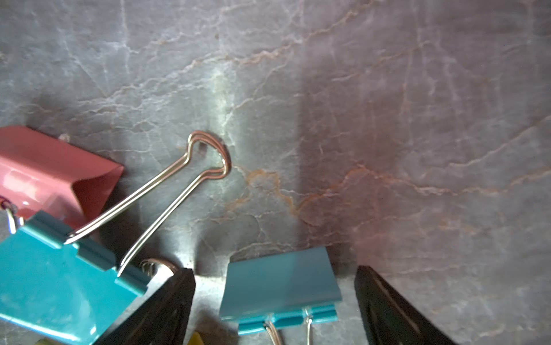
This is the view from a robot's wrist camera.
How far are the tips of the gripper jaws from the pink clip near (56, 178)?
4.0 inches.
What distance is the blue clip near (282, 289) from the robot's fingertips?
0.5 inches.
